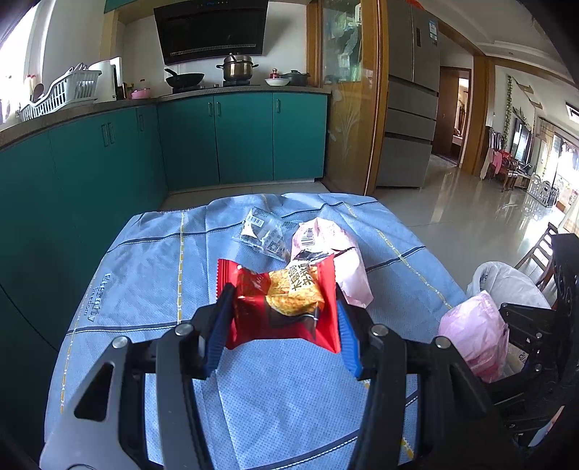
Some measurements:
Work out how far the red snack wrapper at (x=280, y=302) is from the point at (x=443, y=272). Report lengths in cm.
Somewhere around 29.4 centimetres.

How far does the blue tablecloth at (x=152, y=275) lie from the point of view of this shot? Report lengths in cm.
Looks like 26.6 centimetres.

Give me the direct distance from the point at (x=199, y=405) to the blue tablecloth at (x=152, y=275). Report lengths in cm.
Somewhere around 19.0 centimetres.

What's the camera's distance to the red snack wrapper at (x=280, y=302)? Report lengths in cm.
That's 11.5 centimetres.

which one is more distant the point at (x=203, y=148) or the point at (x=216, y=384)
The point at (x=203, y=148), it's more distant.

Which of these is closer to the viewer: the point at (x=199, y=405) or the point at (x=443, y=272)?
The point at (x=199, y=405) is in front.

